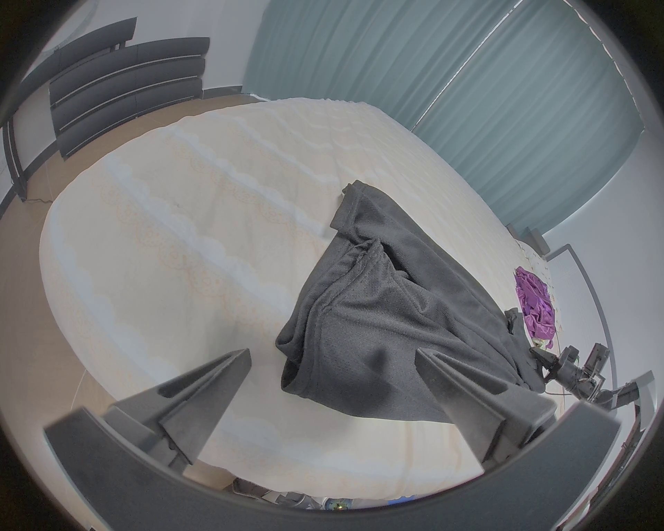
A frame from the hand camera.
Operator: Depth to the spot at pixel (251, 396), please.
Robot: It's about 79 millimeters away.
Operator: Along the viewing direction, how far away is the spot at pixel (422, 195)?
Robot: About 336 millimeters from the camera.
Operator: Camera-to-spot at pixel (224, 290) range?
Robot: Maybe 100 millimeters.
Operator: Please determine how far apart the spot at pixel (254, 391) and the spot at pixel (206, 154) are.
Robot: About 207 millimeters apart.
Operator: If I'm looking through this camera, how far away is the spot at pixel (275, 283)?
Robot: Approximately 119 millimeters.
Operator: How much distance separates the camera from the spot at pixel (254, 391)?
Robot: 81 millimeters from the camera.
